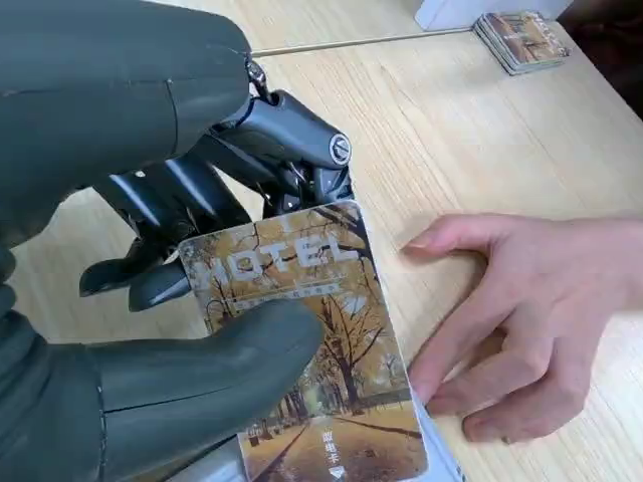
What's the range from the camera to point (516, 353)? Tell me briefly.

The range from the camera to point (516, 353) is 175 millimeters.

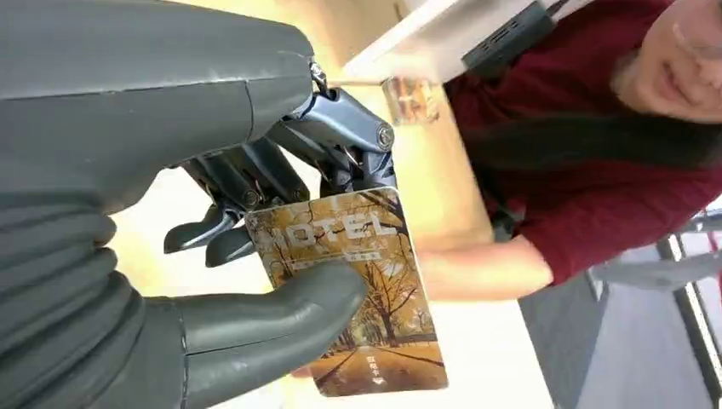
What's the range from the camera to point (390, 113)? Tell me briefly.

The range from the camera to point (390, 113) is 412 millimeters.

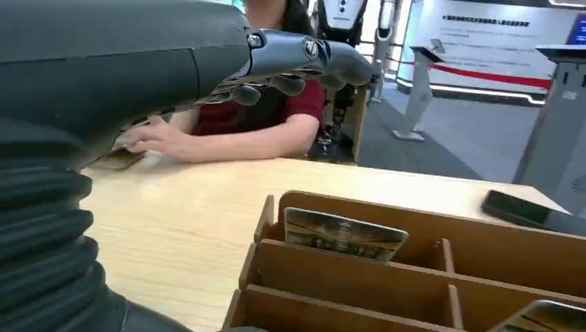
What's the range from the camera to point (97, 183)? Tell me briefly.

The range from the camera to point (97, 183) is 446 millimeters.

